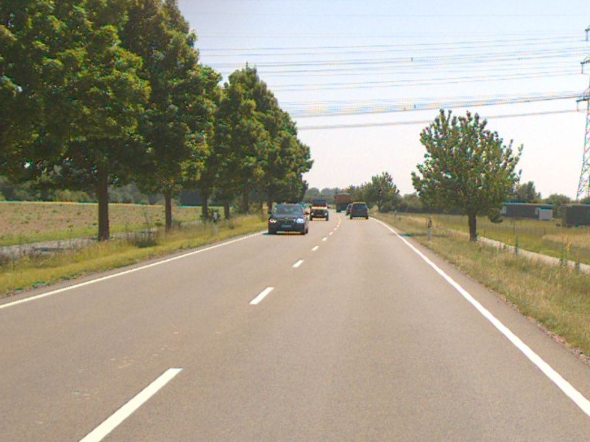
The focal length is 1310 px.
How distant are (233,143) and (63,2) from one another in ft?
146

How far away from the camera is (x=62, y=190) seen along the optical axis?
48.5 m

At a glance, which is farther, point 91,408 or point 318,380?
point 318,380

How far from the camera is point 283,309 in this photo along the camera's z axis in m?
19.2

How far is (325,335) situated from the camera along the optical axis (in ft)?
51.2

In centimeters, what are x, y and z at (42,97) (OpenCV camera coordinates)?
(-571, -268, 3048)

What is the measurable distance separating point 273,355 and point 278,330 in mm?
2725

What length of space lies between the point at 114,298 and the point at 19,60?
11.3 metres

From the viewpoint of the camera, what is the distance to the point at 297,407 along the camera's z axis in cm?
1008

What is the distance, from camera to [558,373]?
1212cm

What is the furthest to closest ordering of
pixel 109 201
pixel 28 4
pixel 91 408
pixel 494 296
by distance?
pixel 109 201 > pixel 28 4 > pixel 494 296 > pixel 91 408

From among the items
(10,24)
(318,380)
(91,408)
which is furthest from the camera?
(10,24)

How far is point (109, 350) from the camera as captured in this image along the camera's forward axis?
14.0 m

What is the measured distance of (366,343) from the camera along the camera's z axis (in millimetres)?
14764

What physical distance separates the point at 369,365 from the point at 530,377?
1.67 meters

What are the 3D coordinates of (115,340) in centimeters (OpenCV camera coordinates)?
(-202, 129, 1510)

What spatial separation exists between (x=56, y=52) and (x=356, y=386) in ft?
72.0

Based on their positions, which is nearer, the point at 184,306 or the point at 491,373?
the point at 491,373

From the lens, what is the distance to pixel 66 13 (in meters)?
34.4

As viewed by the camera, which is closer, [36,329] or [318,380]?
[318,380]

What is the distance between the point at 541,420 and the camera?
934 cm

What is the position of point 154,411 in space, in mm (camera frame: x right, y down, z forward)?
(-1034, 1342, 9872)

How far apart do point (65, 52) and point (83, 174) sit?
1921 cm
